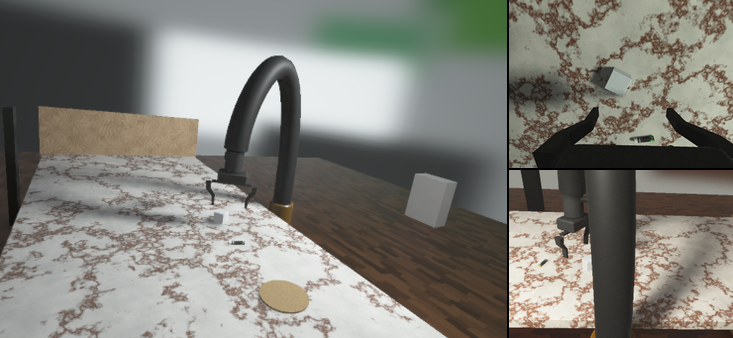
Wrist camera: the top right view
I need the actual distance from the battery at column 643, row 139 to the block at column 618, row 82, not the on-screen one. about 14.9 cm
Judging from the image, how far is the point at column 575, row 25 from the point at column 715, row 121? about 32.7 cm
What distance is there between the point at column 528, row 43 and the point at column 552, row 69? about 5.8 cm
